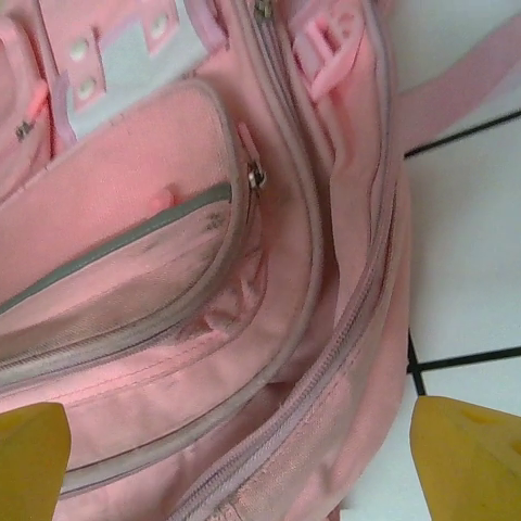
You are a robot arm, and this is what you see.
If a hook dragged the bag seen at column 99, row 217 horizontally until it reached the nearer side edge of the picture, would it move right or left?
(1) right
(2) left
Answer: 2
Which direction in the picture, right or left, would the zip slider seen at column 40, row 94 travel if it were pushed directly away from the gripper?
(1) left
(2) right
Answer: 1
